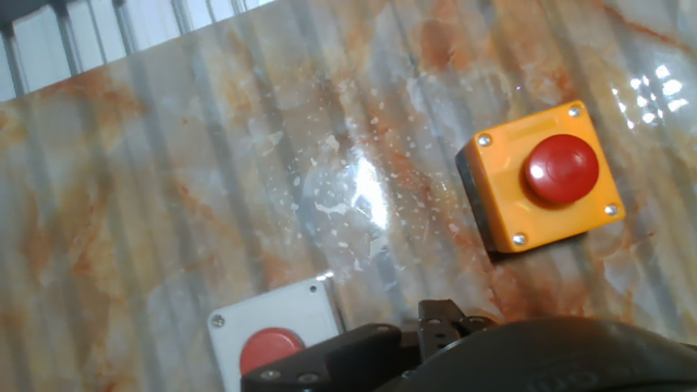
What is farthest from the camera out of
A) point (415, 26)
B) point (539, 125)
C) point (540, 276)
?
point (415, 26)

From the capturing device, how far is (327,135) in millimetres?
375

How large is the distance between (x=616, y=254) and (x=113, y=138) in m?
0.385

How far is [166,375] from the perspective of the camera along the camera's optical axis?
0.354m

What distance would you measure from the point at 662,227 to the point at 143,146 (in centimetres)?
39.1

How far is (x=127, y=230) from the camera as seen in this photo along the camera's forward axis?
368 mm

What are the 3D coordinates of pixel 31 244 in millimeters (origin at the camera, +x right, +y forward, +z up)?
(-241, 368, -34)

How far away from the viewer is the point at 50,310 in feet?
1.185

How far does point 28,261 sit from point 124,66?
163mm

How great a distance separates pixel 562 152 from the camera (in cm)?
28.2

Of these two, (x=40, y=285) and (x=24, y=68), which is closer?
(x=40, y=285)

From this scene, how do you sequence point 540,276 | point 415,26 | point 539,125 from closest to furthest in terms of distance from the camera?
point 539,125 → point 540,276 → point 415,26

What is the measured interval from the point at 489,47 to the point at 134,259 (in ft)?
1.023

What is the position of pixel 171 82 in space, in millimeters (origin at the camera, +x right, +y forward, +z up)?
(-142, 382, 90)

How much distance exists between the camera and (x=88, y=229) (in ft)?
1.209

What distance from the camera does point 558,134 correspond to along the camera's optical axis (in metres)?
0.305

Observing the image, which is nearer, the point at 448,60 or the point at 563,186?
the point at 563,186

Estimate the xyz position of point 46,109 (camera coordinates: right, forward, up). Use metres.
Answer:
(-0.238, 0.381, 0.068)

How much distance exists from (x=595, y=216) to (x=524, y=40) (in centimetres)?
15.6

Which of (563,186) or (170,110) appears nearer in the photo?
(563,186)

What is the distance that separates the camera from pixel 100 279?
364 millimetres

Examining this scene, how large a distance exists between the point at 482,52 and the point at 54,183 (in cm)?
34.0

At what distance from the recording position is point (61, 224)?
36.9 cm
